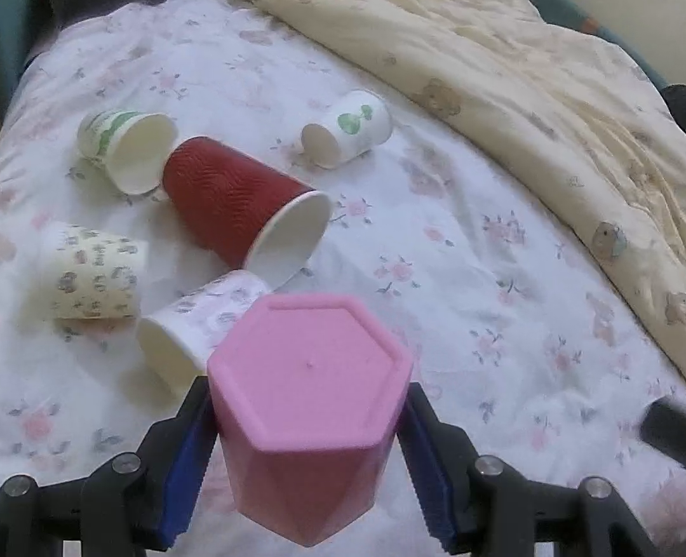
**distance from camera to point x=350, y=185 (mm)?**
388

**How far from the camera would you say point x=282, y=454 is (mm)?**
78

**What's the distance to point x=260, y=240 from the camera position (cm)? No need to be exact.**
23

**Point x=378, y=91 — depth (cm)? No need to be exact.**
50

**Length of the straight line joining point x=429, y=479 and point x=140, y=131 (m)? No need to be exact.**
0.31

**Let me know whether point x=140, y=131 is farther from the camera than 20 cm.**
Yes.

